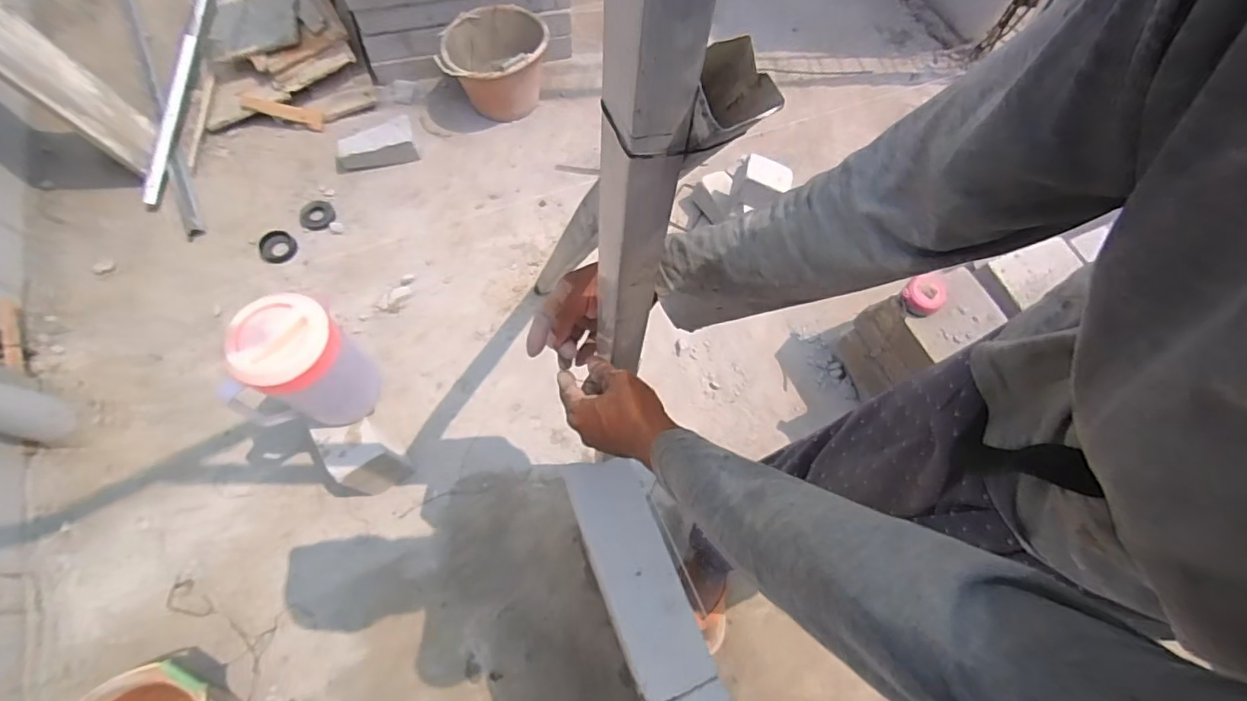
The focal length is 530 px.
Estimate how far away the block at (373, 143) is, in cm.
152.1
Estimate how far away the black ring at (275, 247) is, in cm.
141.3
